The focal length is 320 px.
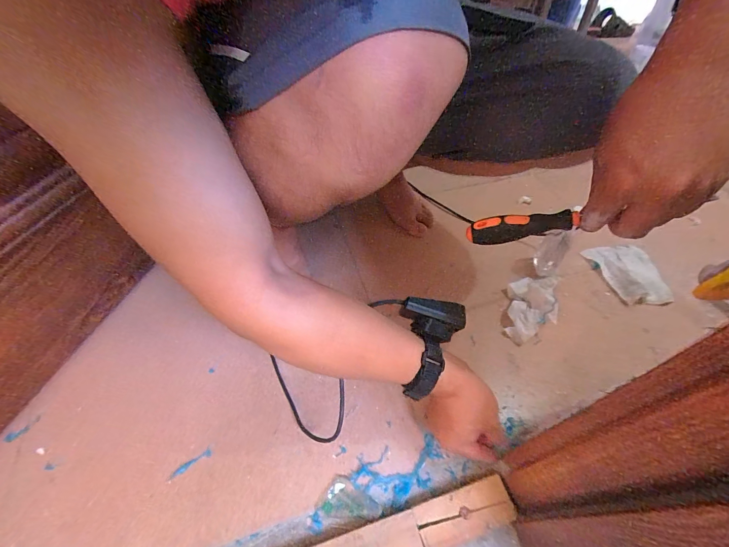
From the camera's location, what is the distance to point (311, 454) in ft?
1.334

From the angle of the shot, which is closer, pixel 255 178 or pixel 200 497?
pixel 255 178

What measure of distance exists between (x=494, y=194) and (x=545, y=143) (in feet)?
1.133

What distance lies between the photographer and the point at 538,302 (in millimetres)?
514

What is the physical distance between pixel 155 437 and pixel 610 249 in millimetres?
811

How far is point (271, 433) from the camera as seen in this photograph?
42.4 cm

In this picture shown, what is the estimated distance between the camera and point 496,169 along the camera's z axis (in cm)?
43.2

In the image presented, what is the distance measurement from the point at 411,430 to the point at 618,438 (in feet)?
0.856

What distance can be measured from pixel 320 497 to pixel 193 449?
17.2cm

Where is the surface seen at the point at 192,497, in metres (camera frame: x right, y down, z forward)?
(-0.203, 0.263, 0.380)

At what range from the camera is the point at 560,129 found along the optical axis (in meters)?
0.382

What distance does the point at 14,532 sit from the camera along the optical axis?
0.354 metres

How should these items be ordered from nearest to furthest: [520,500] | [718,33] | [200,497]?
[718,33]
[520,500]
[200,497]

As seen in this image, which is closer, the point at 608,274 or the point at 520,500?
the point at 520,500

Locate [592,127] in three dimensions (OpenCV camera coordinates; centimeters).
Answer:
(25.6, -16.4, 36.2)

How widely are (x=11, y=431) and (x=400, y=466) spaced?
1.635ft

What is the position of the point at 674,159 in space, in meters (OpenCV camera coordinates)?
(0.198, -0.073, 0.206)

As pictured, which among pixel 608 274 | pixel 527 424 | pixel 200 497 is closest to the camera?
pixel 200 497

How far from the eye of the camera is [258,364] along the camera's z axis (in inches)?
18.98

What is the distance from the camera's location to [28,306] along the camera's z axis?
0.419 metres

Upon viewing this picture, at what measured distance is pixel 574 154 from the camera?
0.381m

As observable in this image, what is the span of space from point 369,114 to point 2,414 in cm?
60.1

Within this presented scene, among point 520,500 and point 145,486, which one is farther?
point 145,486
